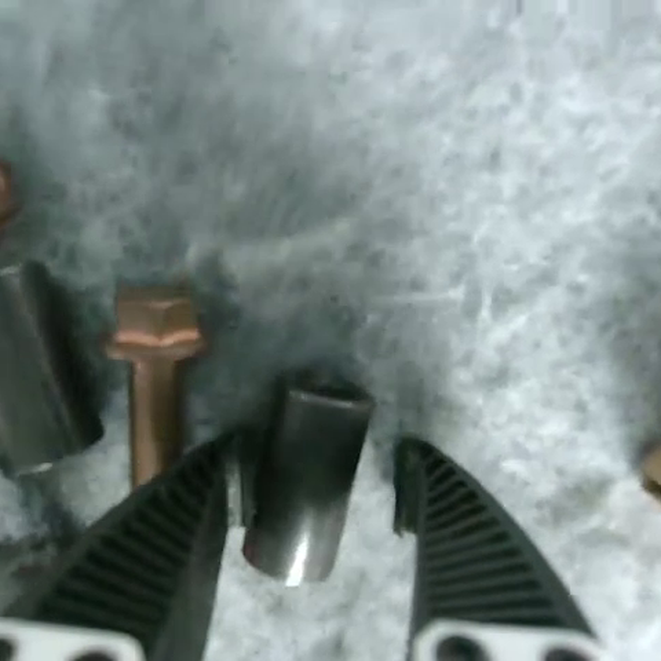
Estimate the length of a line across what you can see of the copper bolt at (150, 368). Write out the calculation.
True size ≈ 3.3 cm
Edges: (130, 473), (166, 288)
Size in the image = √((166 − 130)² + (473 − 288)²) = 188 px
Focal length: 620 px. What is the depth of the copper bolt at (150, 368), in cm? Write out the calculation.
Depth = focal length × true size / size in the image = 620 × 3.3 / 188 = 10.9 cm
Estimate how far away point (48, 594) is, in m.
0.078
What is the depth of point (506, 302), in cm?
10.9
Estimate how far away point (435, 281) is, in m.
0.109
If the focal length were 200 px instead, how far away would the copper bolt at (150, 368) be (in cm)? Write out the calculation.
Depth = focal length × true size / size in the image = 200 × 3.3 / 188 = 3.5 cm
